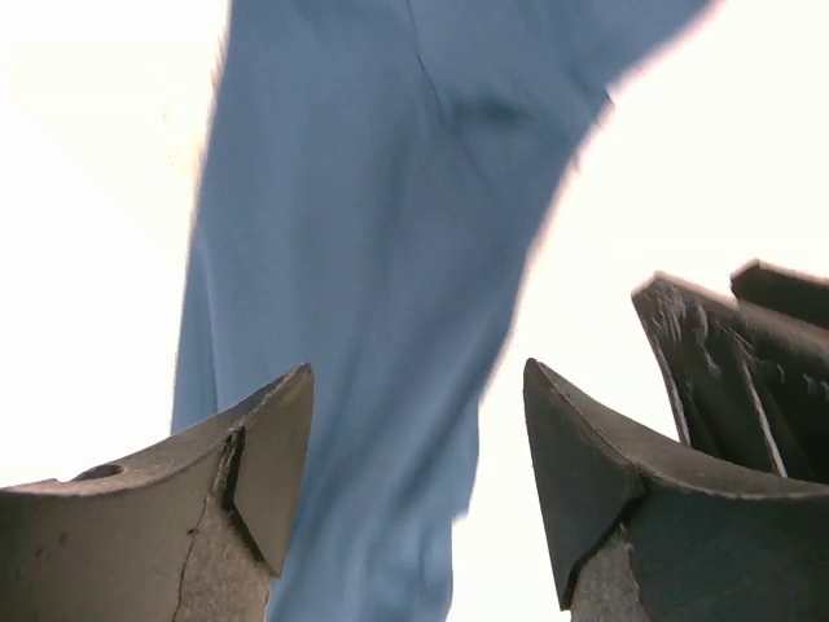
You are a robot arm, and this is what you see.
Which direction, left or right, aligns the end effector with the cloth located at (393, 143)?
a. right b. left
b. left
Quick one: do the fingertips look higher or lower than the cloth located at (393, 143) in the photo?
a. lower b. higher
a. lower
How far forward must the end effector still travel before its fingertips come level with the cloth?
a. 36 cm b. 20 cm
b. 20 cm
